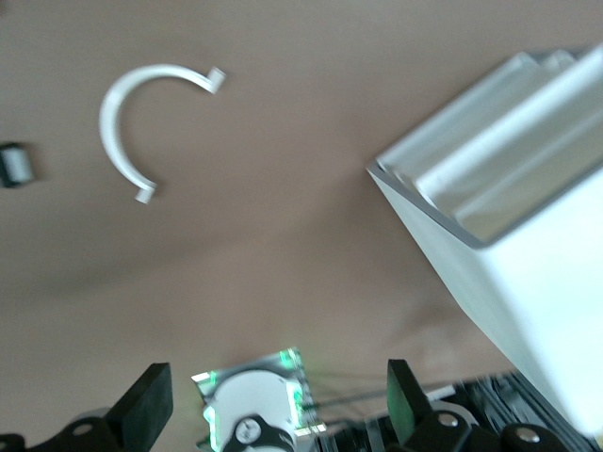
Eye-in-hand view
Prompt: In this picture, the white curved clip is left of the gripper or right?
Response: left

Prompt: How far ahead of your fingertips is the white curved clip, counting only the way the gripper faces?
Response: 28.6 cm

Prompt: Is the white curved clip higher or lower than the gripper's aim point in the wrist camera, and by what distance?
Response: 21.6 cm up

